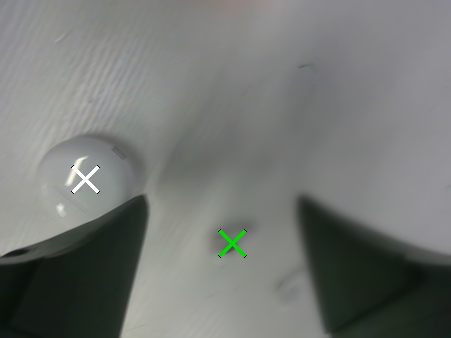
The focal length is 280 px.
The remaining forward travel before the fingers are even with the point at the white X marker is 0.014 m.
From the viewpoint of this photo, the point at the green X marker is 0.171 m away.
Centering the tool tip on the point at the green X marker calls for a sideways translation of 0.006 m to the right.
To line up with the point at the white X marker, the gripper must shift left.
